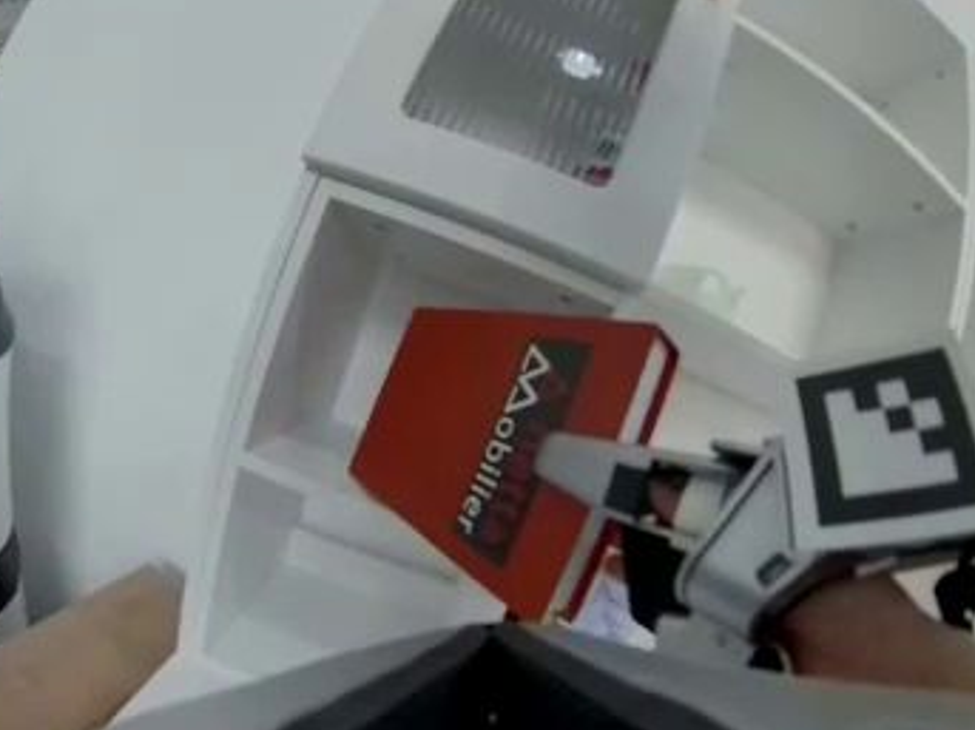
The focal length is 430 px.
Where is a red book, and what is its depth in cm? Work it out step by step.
Location: (501, 441)
Opposite edges: (454, 562), (556, 313)
Size in pixels = √((556 − 454)² + (562 − 313)²) = 269 px
True size ≈ 16.8 cm
Distance = focal length × true size ÷ size in pixels = 430 × 16.8 ÷ 269 = 26.9 cm
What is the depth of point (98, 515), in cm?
60.4
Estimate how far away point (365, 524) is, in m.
0.608
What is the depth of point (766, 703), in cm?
5.9
